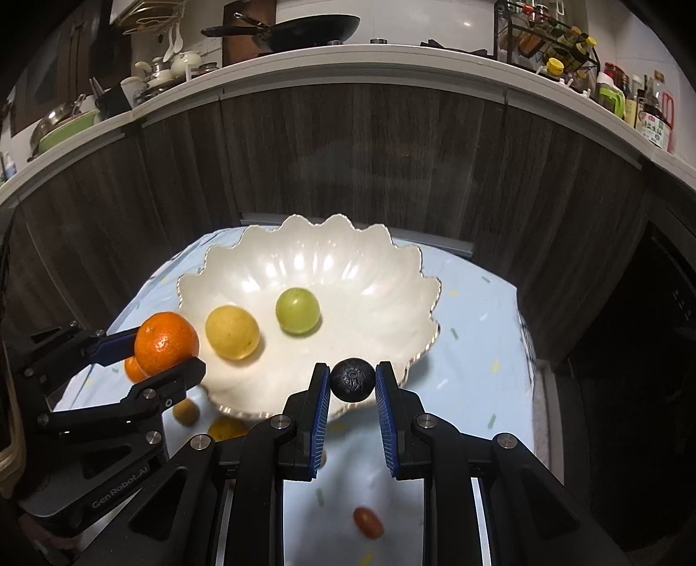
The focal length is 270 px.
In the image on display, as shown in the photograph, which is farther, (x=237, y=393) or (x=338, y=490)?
(x=237, y=393)

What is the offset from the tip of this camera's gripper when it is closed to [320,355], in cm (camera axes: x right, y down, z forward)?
(-3.3, 2.1, 14.1)

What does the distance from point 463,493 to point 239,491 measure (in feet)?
0.16

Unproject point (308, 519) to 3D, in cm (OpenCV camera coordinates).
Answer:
(-3.4, 17.2, 15.6)

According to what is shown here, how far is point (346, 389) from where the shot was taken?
113mm

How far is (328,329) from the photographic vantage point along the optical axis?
29.4 centimetres

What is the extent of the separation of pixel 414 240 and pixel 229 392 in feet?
1.54

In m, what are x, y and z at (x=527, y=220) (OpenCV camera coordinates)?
(0.363, -0.162, 0.450)

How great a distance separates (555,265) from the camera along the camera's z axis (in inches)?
19.18

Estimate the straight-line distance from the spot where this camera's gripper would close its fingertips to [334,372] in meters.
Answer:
0.01

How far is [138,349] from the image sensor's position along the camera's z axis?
0.12m

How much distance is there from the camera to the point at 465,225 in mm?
509

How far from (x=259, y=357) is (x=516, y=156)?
0.53 m

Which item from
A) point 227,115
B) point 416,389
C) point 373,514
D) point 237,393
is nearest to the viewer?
point 373,514

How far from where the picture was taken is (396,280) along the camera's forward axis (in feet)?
1.02

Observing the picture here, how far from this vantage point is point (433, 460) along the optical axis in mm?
57

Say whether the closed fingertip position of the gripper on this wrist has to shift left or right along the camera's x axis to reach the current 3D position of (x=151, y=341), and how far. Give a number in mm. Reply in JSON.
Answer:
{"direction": "left", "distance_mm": 116}

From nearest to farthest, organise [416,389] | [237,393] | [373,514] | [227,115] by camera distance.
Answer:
[373,514] < [237,393] < [416,389] < [227,115]

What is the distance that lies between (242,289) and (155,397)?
247mm

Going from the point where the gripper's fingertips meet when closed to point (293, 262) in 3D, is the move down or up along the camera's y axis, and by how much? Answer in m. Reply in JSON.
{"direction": "up", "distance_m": 0.087}

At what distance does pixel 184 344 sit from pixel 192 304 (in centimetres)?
15.9

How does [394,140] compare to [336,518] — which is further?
[394,140]

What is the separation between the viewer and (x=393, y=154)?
452 mm

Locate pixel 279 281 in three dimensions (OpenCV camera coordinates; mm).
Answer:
(-98, -25, 349)

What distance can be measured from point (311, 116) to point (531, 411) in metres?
0.58

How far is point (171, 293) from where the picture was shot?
0.34 metres

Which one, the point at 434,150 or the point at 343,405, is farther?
the point at 434,150
